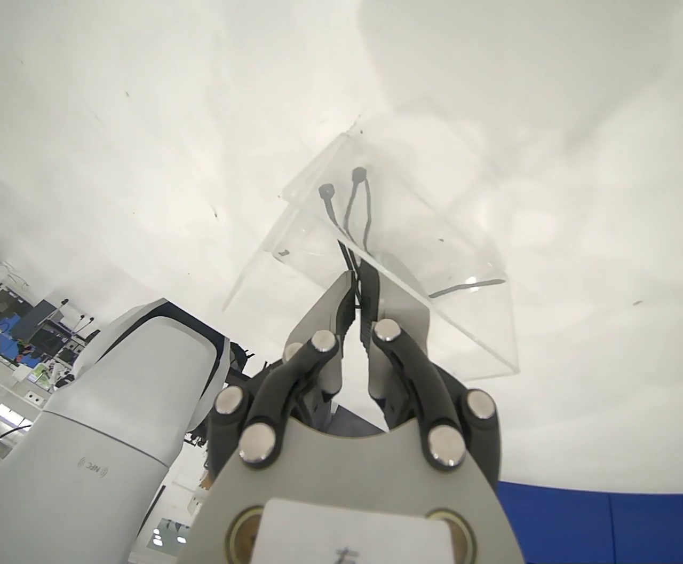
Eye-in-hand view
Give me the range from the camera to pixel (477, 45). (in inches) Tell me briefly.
Looks like 2.3 inches.

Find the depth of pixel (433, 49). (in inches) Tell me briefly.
Maybe 2.5 inches.

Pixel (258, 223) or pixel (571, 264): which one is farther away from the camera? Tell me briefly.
Pixel (258, 223) is more distant.

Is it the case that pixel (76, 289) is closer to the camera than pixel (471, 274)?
No.

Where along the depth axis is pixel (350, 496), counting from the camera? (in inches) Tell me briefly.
2.0 inches from the camera.

